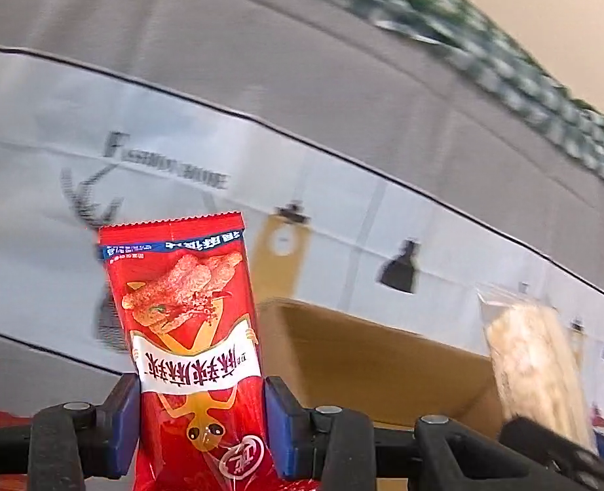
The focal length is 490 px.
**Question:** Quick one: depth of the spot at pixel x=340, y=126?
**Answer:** 55.1 cm

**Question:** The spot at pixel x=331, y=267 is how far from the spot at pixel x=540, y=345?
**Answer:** 39.0 cm

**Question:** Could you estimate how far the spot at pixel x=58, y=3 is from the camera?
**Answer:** 38.9 cm

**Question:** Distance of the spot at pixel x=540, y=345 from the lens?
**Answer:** 19.6 cm

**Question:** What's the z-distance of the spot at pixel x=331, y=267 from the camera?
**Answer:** 57.8 cm

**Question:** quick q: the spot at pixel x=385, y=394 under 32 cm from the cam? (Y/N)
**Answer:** N

